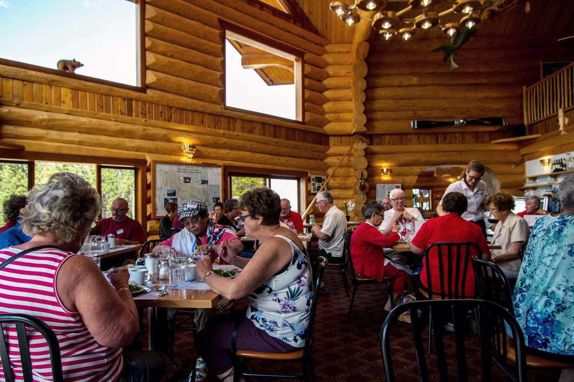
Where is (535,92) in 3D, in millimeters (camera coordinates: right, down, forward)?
(7019, -2779, 10586)

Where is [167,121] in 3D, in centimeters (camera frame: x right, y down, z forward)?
(-240, -140, 755)

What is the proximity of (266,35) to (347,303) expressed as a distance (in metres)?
6.83

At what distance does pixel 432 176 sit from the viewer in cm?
1641

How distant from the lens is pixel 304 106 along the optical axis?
10.2m

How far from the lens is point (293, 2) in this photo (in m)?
10.1

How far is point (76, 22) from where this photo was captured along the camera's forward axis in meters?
6.59

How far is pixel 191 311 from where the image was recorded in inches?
150

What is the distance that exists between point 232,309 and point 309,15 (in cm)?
908

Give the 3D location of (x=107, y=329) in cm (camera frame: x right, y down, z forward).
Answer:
(-72, 55, 150)

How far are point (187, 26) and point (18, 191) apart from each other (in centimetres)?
452

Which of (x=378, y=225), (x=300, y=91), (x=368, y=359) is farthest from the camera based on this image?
(x=300, y=91)

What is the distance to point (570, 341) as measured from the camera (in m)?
1.97

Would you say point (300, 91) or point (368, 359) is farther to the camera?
point (300, 91)

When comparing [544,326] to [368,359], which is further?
[368,359]

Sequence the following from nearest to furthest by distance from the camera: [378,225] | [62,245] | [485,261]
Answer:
[62,245] < [485,261] < [378,225]

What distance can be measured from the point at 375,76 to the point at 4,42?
8.97m

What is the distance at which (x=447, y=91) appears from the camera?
11.2 meters

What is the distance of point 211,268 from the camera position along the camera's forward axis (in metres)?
2.51

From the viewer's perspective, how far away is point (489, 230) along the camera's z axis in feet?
26.5

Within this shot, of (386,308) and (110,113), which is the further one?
(110,113)

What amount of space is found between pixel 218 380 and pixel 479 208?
13.3ft

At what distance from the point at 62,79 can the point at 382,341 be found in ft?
22.0
